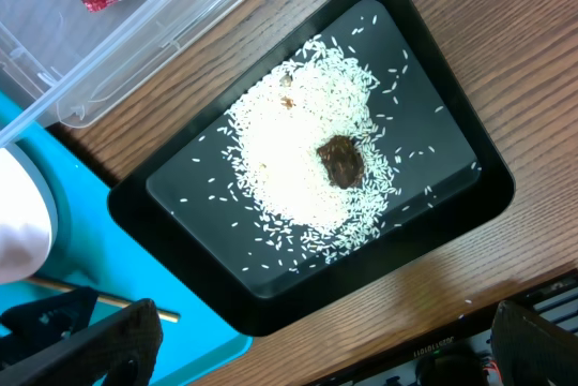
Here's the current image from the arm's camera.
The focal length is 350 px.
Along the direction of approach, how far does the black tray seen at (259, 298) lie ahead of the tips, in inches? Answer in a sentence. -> The forward distance from the fingertips along the tool axis to the black tray seen at (259, 298) is 8.1 inches.
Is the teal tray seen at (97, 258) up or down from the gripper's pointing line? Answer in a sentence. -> To aim directly at the teal tray seen at (97, 258), the end effector must shift, in its own frame, down.
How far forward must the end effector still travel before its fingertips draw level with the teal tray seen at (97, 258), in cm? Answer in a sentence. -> The approach depth from the fingertips to the teal tray seen at (97, 258) is about 21.6 centimeters.
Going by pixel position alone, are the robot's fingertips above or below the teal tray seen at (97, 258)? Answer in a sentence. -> The robot's fingertips appear below the teal tray seen at (97, 258) in the shot.
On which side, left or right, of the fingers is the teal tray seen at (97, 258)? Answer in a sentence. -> The side of the gripper that the teal tray seen at (97, 258) is on is the left.
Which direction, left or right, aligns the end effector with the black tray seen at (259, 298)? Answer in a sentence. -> Compared with the jaws, the black tray seen at (259, 298) is off to the left.
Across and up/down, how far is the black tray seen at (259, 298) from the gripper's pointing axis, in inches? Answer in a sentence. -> To center the black tray seen at (259, 298) on the tool axis, the gripper moves 2.7 inches to the left and 6.9 inches down.
